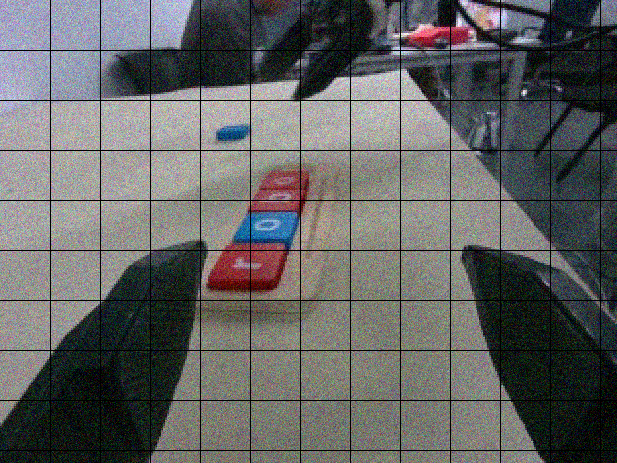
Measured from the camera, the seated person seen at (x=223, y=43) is 94.3 centimetres away.
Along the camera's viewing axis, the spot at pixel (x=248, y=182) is 33.8 centimetres out.
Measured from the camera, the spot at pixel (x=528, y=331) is 7.3 centimetres away.
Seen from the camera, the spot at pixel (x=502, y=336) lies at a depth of 8.3 centimetres.
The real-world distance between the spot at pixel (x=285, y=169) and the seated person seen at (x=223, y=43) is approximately 74.9 centimetres.
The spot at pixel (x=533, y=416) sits 7.2 centimetres from the camera.
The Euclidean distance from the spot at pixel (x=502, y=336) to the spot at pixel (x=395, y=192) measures 22.5 centimetres.
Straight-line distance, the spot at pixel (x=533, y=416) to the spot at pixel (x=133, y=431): 7.3 centimetres.
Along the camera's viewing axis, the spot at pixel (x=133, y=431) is 6.3 centimetres out.
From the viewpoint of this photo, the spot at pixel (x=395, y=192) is 29.9 centimetres away.
